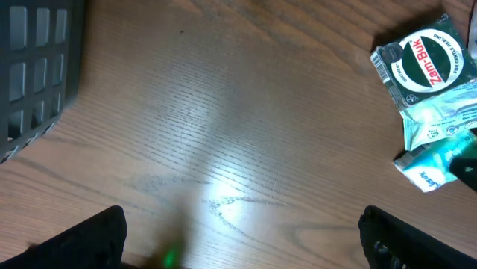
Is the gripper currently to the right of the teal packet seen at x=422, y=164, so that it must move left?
No.
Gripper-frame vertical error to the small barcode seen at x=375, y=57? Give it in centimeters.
3.8cm up.
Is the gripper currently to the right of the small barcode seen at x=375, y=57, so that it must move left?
No.
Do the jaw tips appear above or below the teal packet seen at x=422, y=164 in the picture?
Below.
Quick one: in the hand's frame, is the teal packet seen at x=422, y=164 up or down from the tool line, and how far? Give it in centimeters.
7.0cm down.
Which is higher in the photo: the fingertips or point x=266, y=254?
The fingertips.
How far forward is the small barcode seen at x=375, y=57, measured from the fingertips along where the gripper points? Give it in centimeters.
16.9cm.
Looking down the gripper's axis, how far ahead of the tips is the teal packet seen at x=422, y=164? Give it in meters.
0.147m.
